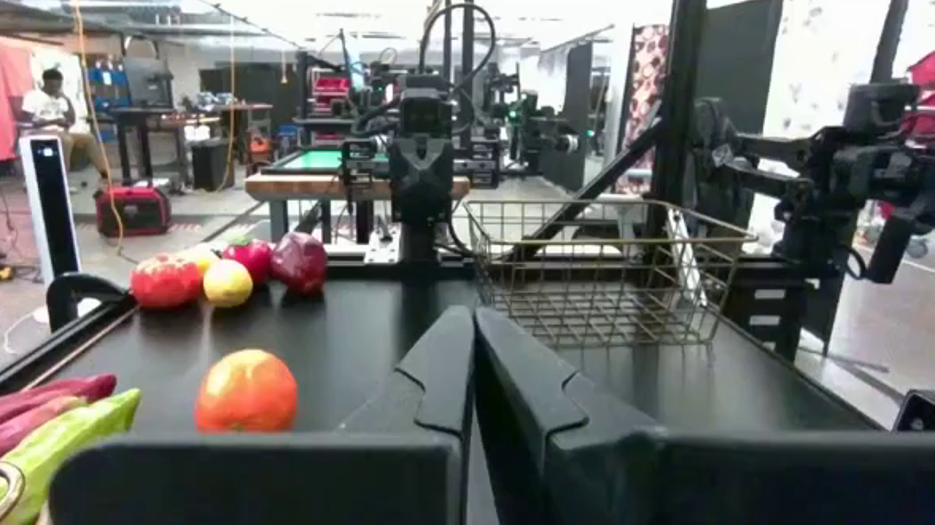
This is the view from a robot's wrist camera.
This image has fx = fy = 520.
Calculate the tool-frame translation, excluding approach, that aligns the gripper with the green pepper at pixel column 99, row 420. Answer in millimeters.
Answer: You'd move 233 millimeters to the left and 173 millimeters down.
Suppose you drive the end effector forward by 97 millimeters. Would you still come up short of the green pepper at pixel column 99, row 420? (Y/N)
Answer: Y
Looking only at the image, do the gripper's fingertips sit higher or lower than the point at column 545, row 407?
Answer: The gripper's fingertips are higher in the image.
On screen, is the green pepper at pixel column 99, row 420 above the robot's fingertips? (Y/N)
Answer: N.
